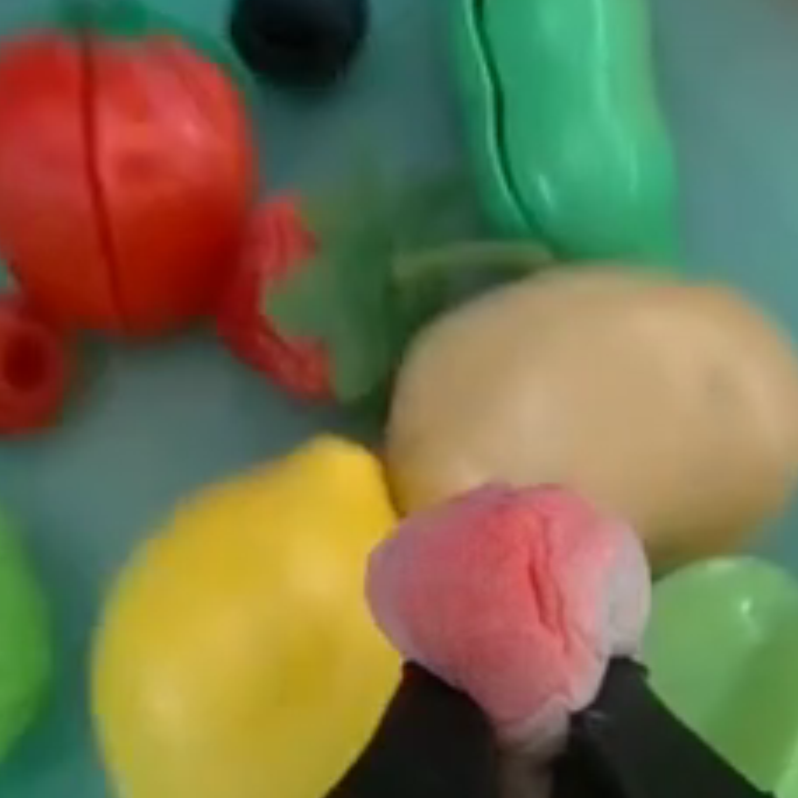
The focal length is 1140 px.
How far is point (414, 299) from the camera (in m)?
0.159
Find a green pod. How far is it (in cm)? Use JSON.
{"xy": [551, 47], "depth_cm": 16.4}
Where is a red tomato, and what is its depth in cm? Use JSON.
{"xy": [106, 127], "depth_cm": 15.1}
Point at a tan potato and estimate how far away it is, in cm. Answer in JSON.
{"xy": [603, 379], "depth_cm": 14.1}
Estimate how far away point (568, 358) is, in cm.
14.2
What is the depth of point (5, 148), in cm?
15.0
